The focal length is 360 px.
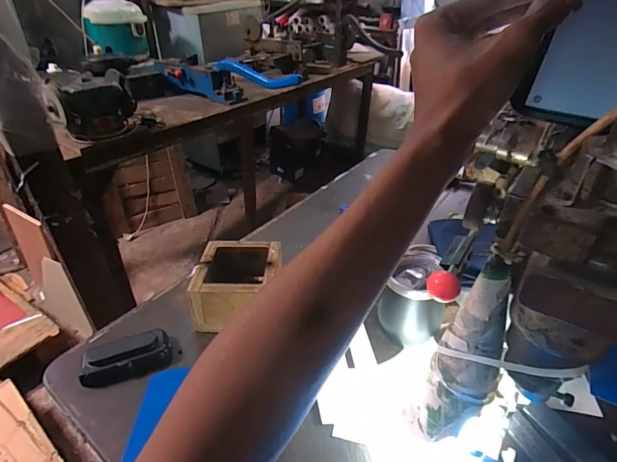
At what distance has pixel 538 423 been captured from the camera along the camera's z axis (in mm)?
415

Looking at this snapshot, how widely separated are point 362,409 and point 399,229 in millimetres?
309

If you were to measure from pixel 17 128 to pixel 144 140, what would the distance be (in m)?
0.449

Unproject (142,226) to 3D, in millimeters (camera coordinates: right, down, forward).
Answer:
(-1010, -29, 2202)

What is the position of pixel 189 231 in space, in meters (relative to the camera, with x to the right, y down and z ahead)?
(-0.726, 0.002, 2.208)

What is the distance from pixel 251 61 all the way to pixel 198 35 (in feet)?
1.436

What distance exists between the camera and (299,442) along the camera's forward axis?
399mm

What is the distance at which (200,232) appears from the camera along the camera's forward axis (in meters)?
2.230

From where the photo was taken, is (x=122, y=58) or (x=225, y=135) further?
(x=225, y=135)

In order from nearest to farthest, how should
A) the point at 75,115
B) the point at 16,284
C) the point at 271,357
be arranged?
1. the point at 271,357
2. the point at 75,115
3. the point at 16,284

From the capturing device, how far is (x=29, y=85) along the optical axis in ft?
2.680

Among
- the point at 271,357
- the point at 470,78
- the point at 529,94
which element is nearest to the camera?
the point at 271,357

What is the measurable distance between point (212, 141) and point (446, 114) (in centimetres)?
254.1

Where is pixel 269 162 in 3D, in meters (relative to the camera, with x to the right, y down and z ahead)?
(-0.303, -0.534, 2.802)

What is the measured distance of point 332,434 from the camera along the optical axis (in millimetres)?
408

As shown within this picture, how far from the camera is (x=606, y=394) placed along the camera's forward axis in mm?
442

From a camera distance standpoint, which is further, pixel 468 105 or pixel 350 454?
pixel 350 454

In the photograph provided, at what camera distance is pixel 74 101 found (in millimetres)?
1081

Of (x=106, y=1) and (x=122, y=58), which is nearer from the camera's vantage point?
(x=122, y=58)

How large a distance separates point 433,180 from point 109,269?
1.233 metres

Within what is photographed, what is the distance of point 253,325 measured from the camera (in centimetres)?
18.6

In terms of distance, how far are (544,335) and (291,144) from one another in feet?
7.766

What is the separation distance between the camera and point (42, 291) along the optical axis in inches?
66.49
